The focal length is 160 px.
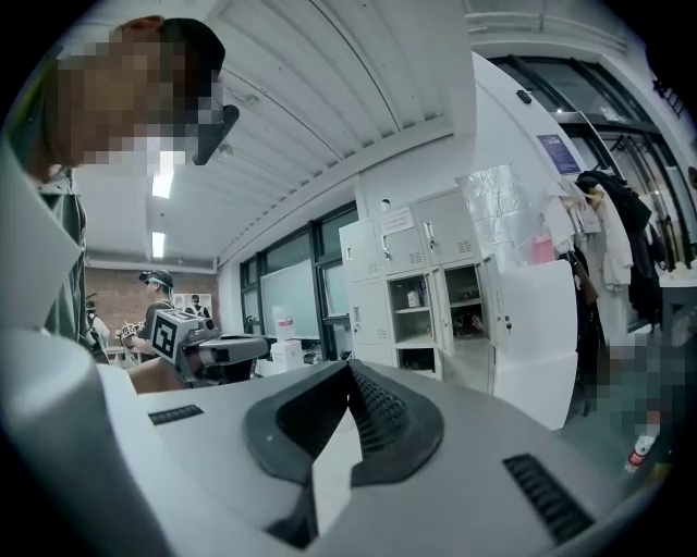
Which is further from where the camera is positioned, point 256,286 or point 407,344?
point 256,286

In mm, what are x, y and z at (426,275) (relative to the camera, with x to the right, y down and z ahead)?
(448, -20, 917)

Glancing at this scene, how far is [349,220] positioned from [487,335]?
202.3 centimetres

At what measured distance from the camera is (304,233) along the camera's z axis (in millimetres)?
2649

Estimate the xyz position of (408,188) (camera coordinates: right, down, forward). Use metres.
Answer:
(0.560, -0.860, 1.404)

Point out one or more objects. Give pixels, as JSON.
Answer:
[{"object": "wide white door", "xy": [533, 325]}]

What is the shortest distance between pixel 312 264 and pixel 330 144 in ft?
5.077

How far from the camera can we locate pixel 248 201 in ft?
6.905

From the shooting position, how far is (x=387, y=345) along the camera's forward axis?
102.0 centimetres

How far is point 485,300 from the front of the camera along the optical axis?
2.333 ft

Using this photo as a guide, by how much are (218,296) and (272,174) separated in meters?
3.794

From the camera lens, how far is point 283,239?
289.1 centimetres

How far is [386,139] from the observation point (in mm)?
1423

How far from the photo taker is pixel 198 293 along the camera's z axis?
3.369 metres

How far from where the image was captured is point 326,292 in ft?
7.507

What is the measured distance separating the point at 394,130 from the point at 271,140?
1254 mm

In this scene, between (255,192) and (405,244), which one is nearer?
(405,244)

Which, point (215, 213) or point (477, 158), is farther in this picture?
point (215, 213)
